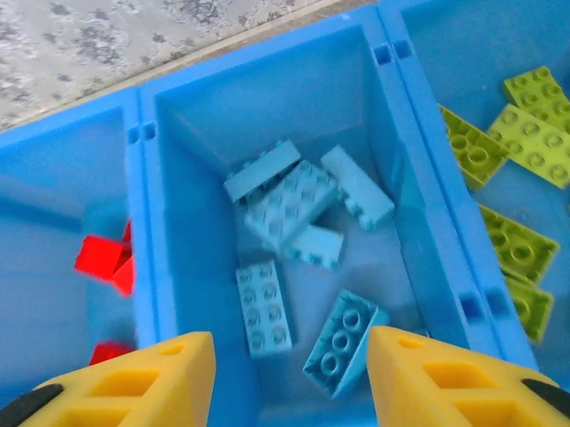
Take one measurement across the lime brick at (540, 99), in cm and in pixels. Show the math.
Physical size ≈ 3.2 cm
Opposite edges: (532, 114), (553, 78)
Apparent size = √((553 - 532)² + (114 - 78)²) = 42 px
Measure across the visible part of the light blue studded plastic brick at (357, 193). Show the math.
Physical size ≈ 6.5 cm
Opposite edges: (323, 155), (382, 220)
Apparent size = √((382 - 323)² + (220 - 155)²) = 88 px
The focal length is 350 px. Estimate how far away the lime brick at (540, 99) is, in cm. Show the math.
Distance from the camera = focal length · physical size / apparent size = 350 · 3.2 / 42 = 26.7 cm
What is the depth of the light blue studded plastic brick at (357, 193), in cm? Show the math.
Distance from the camera = focal length · physical size / apparent size = 350 · 6.5 / 88 = 25.9 cm
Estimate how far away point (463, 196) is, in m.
0.159
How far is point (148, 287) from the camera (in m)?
0.182
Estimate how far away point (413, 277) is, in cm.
23.7
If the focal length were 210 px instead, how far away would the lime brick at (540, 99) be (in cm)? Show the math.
Distance from the camera = focal length · physical size / apparent size = 210 · 3.2 / 42 = 16.0 cm
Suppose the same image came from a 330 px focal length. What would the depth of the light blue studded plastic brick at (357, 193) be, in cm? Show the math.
Distance from the camera = focal length · physical size / apparent size = 330 · 6.5 / 88 = 24.4 cm
